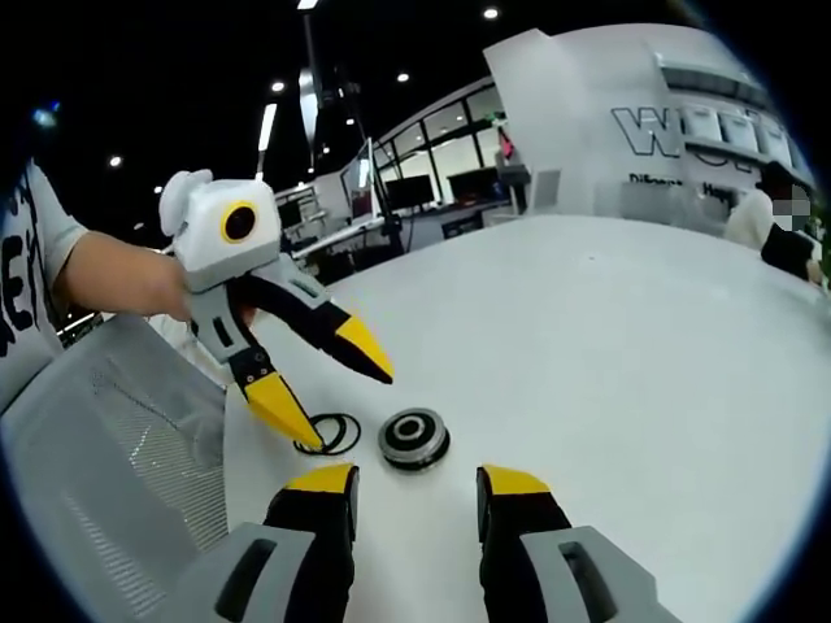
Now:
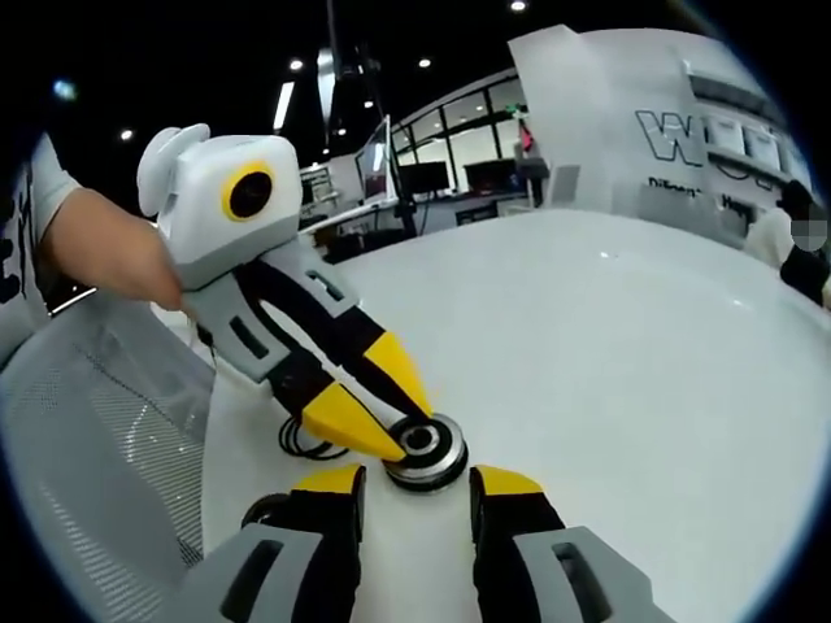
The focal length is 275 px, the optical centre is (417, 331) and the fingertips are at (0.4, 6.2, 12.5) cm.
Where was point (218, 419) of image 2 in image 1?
[233, 435]
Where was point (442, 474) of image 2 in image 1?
[428, 454]
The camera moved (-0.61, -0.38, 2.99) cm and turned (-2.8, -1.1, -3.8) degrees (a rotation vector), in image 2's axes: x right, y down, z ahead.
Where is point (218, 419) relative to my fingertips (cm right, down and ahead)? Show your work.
In image 1: (233, 435)
Lens distortion: too large to triangulate
Estimated depth ≈ 18.8 cm
Right of the camera ≈ -17.6 cm
Down from the camera ≈ 7.9 cm
Offset = (right, down, depth) − fingertips = (-17.6, 7.9, 18.8) − (0.4, 6.2, 12.5) = (-18.0, 1.7, 6.3) cm
Between the fingers? no
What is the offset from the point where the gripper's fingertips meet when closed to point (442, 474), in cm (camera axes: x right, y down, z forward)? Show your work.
In image 1: (428, 454)
Lens distortion: too large to triangulate
Estimated depth ≈ 11.2 cm
Right of the camera ≈ 1.1 cm
Down from the camera ≈ 6.5 cm
Offset = (right, down, depth) − fingertips = (1.1, 6.5, 11.2) − (0.4, 6.2, 12.5) = (0.7, 0.3, -1.3) cm
Between the fingers? yes
